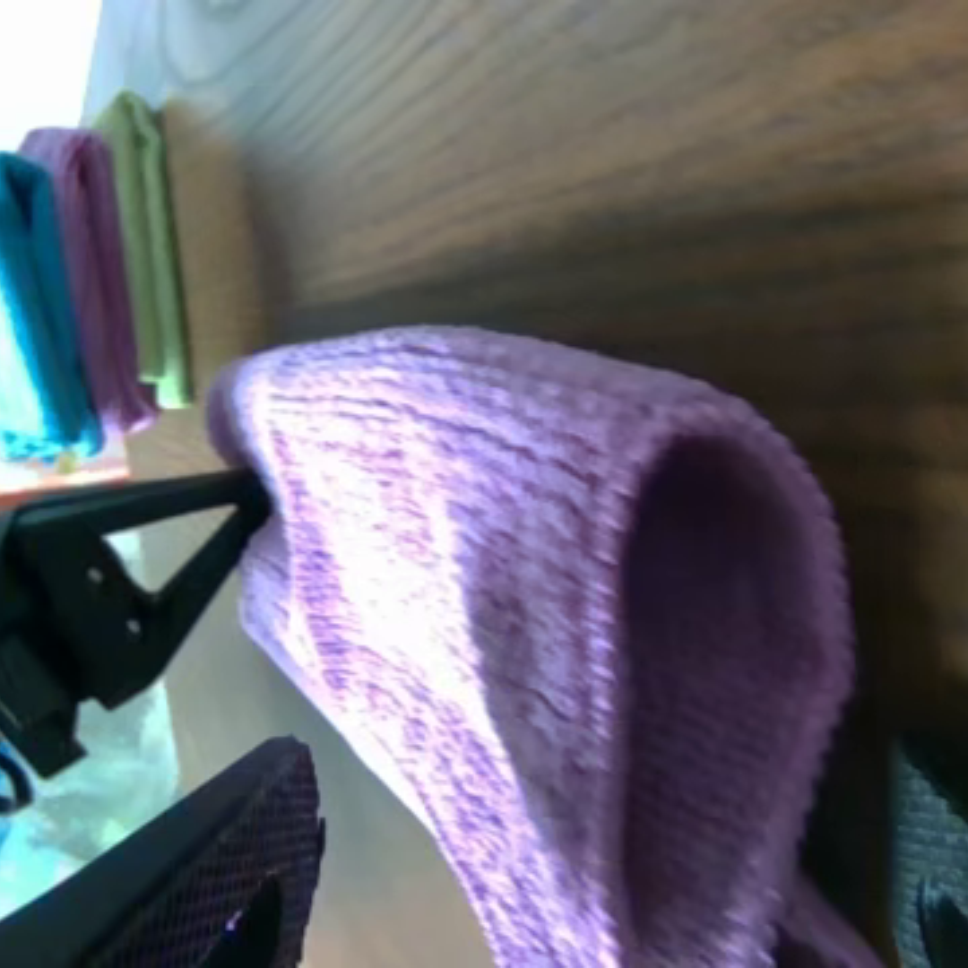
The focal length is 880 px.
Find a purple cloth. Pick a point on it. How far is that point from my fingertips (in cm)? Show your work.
Where the fingertips would meet: at (586, 800), depth ≈ 9.5 cm
Purple cloth: at (68, 149), depth ≈ 41.7 cm
Forward = object depth - fingertip depth = 41.7 - 9.5 = 32.2 cm
Right of the fingertips ≈ -25.0 cm
Down from the fingertips ≈ -19.4 cm
Straight-line distance = sqrt(forward^2 + right^2 + down^2) = sqrt(32.2^2 + (-25.0)^2 + (-19.4)^2) = 45.1 cm
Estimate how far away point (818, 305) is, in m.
0.10
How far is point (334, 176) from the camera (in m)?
0.23
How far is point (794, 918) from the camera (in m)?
0.10
